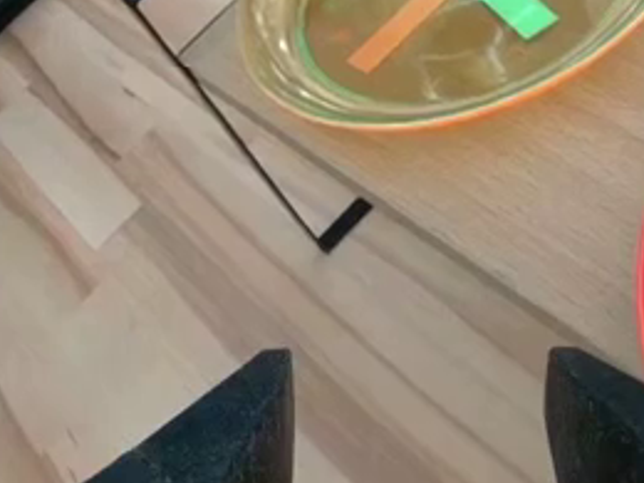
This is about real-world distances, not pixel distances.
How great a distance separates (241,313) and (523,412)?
161 millimetres

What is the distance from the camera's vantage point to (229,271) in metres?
0.447

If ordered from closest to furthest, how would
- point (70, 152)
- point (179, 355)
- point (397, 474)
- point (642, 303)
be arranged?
1. point (642, 303)
2. point (397, 474)
3. point (179, 355)
4. point (70, 152)

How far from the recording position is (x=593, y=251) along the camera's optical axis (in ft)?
0.644

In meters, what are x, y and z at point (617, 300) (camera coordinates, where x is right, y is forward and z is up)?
(0.070, 0.187, -0.014)

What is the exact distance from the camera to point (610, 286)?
189 mm

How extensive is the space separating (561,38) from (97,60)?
462mm

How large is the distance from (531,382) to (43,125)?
422mm

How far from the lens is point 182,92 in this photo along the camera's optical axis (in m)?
0.553

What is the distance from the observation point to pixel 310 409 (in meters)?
0.378

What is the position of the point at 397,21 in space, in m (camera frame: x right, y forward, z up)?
(0.026, 0.270, 0.074)

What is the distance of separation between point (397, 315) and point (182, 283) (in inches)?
5.33

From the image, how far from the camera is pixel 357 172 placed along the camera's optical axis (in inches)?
9.61

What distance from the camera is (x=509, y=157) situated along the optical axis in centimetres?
22.2

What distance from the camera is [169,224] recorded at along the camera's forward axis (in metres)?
0.488

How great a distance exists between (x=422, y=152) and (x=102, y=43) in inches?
18.13

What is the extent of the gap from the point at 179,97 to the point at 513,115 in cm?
36.1

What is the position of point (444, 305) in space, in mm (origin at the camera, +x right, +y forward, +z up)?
(59, 379, -31)

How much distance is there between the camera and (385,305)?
39.2 cm

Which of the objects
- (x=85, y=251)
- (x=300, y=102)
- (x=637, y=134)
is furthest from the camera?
(x=85, y=251)

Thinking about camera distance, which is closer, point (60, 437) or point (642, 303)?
point (642, 303)

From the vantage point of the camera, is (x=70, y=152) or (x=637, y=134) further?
(x=70, y=152)

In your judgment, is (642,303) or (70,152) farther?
(70,152)
